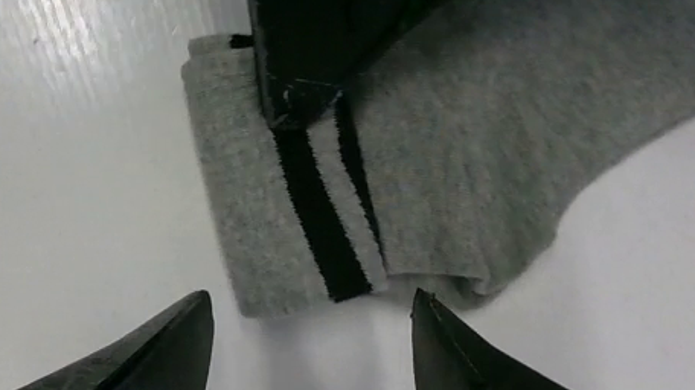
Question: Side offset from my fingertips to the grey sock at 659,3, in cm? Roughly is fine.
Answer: 11 centimeters right

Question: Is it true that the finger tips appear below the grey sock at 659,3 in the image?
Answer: yes

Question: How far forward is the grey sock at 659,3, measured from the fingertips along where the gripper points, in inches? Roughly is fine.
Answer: roughly 4 inches

